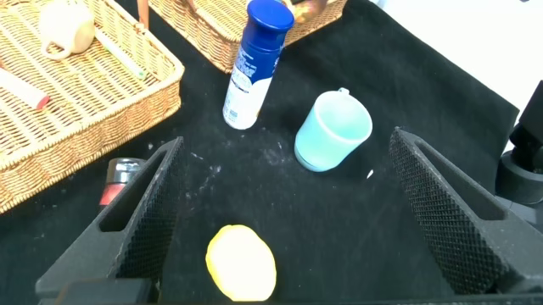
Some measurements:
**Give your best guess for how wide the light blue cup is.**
2.8 in

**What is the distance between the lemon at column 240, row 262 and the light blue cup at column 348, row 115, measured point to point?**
9.1 in

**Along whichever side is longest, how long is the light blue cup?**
4.5 in

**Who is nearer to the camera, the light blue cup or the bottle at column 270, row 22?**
the bottle

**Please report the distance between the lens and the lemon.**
10.1 in

